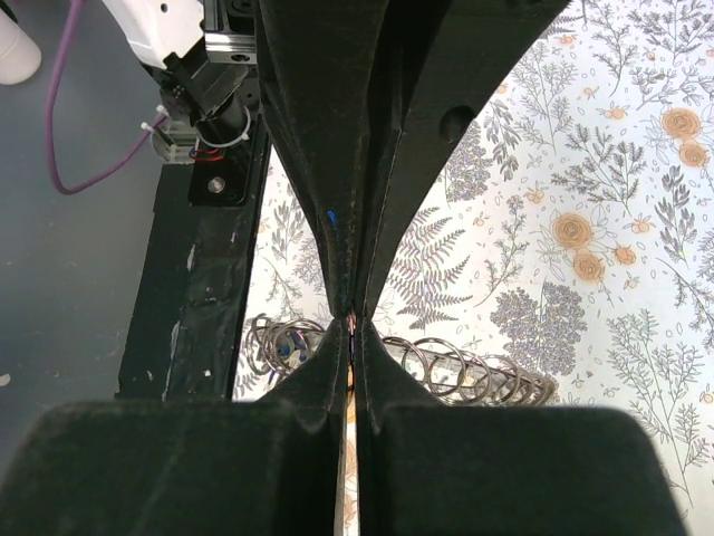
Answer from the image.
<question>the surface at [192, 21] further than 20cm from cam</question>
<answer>yes</answer>
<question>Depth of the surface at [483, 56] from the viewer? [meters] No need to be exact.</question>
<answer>about 0.08m</answer>
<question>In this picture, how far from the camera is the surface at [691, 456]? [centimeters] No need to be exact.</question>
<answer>about 38cm</answer>
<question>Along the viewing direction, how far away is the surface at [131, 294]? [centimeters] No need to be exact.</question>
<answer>about 48cm</answer>
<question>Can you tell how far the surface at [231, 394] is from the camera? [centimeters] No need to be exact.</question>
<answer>about 44cm</answer>
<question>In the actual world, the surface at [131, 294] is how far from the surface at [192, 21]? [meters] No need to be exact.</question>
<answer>about 0.28m</answer>
